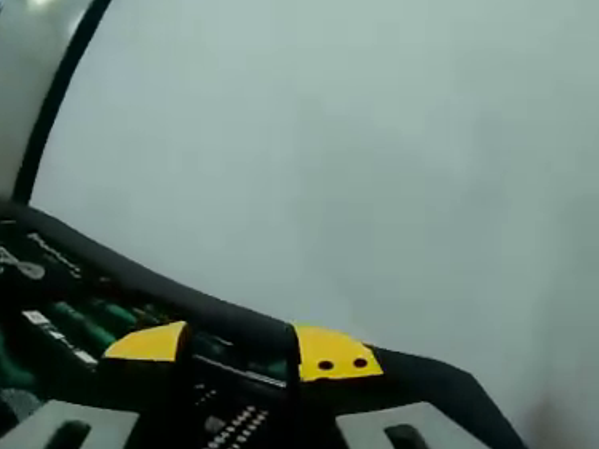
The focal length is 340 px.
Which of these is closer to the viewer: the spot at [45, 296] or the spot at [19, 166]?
spot at [45, 296]
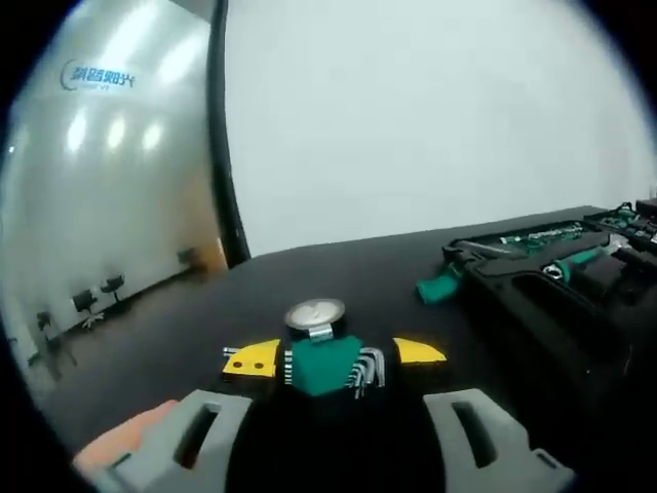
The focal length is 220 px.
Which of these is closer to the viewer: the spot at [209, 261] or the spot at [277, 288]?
spot at [277, 288]
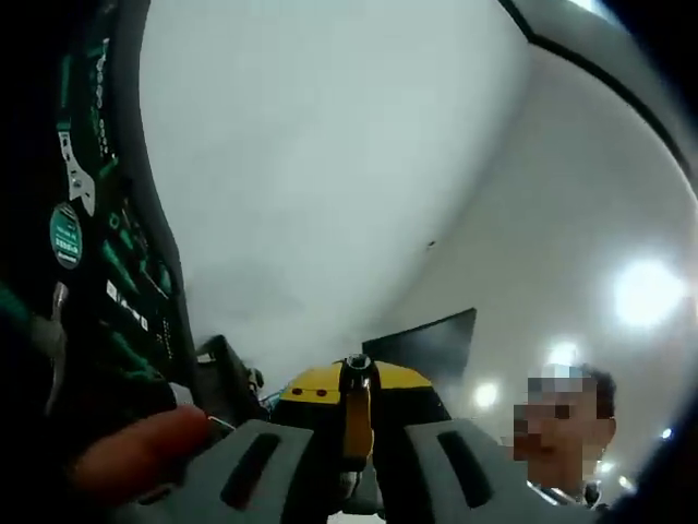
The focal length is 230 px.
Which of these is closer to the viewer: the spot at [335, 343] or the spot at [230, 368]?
spot at [230, 368]
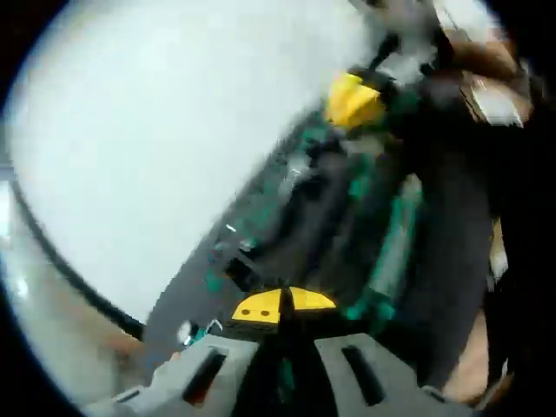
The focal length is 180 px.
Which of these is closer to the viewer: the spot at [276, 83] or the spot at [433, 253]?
spot at [433, 253]
